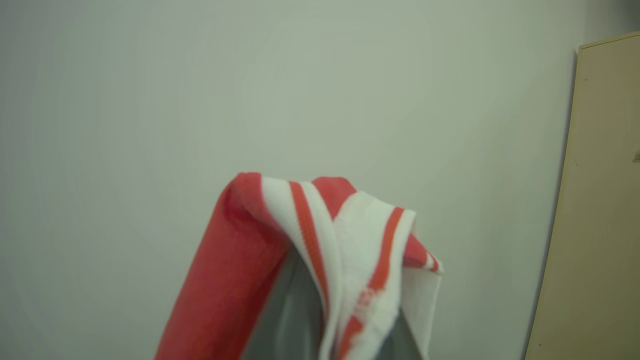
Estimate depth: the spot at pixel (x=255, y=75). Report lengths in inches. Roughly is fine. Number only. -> 24
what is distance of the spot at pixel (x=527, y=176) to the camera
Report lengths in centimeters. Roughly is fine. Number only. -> 87
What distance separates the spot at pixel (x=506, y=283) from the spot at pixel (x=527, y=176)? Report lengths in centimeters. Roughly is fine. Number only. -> 40
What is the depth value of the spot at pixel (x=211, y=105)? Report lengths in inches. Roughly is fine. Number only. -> 23
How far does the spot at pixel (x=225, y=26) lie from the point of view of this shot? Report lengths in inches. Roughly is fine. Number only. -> 22
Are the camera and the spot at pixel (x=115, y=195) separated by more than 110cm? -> No.
